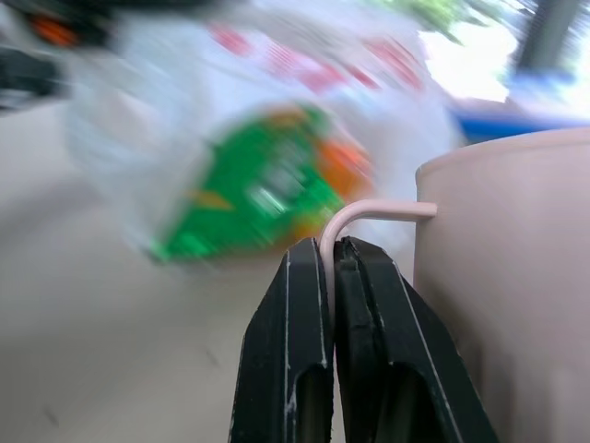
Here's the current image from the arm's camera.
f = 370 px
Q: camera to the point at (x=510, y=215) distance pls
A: 0.073 metres
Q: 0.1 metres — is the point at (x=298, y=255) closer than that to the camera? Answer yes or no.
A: yes
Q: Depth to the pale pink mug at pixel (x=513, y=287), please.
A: 0.070 metres
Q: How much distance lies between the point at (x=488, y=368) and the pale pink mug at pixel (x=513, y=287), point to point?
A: 0.017 metres
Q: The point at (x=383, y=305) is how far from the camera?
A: 0.064 metres
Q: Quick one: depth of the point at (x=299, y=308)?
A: 0.064 metres
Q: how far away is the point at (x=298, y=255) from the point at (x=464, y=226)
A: 0.037 metres
